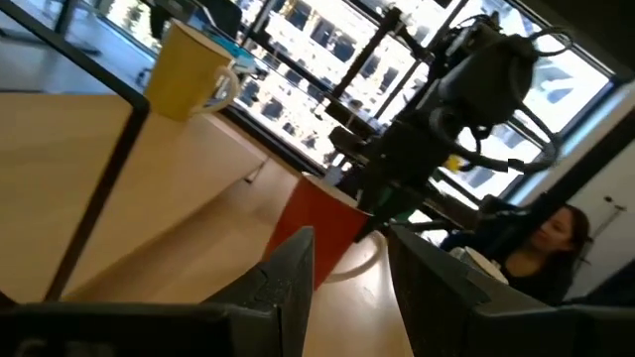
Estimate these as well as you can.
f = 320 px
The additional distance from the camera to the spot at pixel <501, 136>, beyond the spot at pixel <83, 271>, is 3025 millimetres.
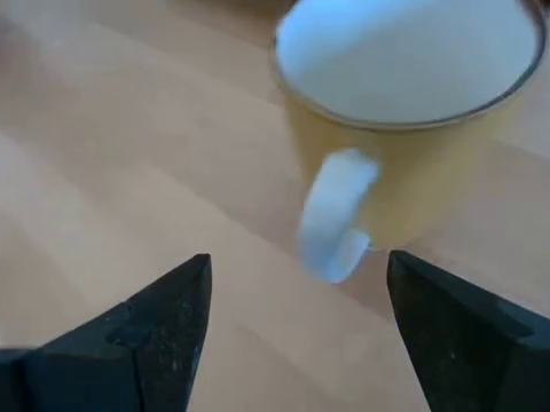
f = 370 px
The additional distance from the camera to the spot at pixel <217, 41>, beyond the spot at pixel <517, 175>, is 112 millimetres.
